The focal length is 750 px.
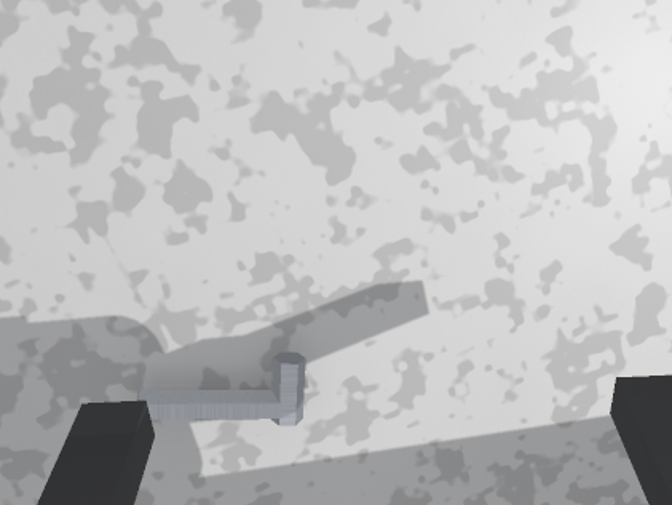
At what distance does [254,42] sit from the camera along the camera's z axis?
7.40 inches

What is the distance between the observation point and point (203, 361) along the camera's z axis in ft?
0.69

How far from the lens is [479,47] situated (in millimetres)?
193

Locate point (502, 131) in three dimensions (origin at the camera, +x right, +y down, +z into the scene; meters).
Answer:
(0.044, -0.032, 0.200)

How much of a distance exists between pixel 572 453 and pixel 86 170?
0.16m

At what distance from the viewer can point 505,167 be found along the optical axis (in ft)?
0.66

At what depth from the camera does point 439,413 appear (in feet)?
0.73

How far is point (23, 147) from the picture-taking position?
190mm

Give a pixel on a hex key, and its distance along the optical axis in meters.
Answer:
[238,401], 0.206 meters

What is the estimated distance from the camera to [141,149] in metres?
0.19

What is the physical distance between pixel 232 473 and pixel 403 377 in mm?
57

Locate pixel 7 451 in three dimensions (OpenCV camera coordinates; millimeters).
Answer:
(-90, 55, 212)

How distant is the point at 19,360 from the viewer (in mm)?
205
